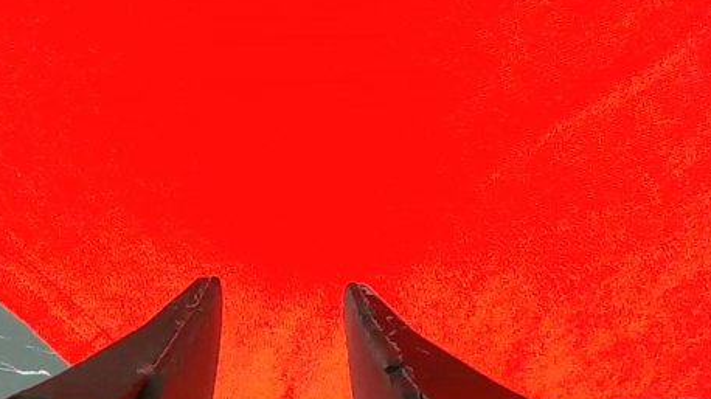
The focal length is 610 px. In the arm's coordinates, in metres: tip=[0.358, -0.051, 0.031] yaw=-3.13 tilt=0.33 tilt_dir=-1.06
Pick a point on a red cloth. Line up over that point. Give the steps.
Red cloth: at (468, 78)
Where the gripper would land: (294, 250)
Gap right in the picture ≈ 0.038 m
Gap up in the picture ≈ 0.053 m
Picture right, in the arm's axes = (cos(yaw), sin(yaw)) = (cos(-3.13), sin(-3.13)) = (-1.000, -0.012)
Picture up, in the arm's axes = (-sin(yaw), cos(yaw)) = (0.012, -1.000)
Move = gap right × picture right + gap up × picture up = 0.038 × (-1.000, -0.012) + 0.053 × (0.012, -1.000) = (-0.037, -0.053) m
Target = tip + move = (0.358, -0.051) + (-0.037, -0.053) = (0.321, -0.104) m
Length of the move = √((-0.037)² + (-0.053)²) = 0.065 m
Lined up to begin with (within 0.02 m)? 0.065 ≥ 0.02, so no
